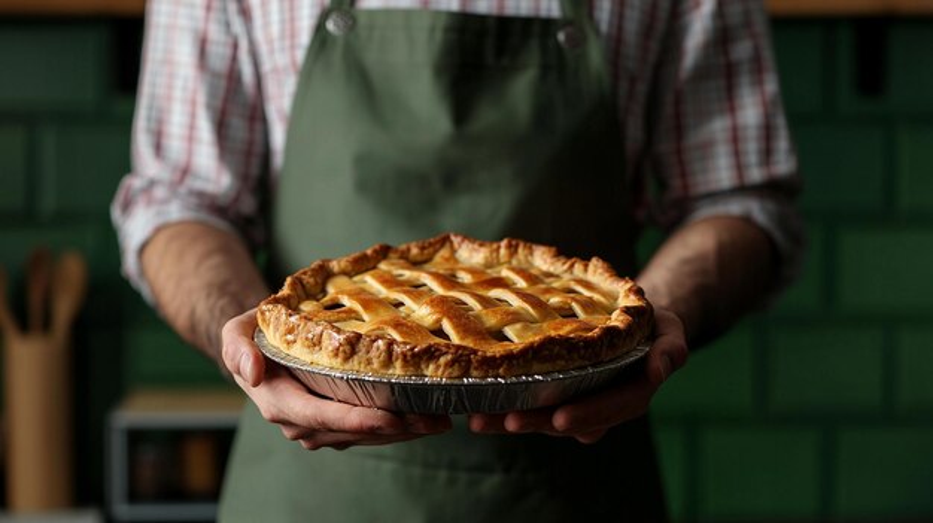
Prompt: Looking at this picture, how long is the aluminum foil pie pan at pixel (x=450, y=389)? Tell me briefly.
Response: Roughly 0.221 m.

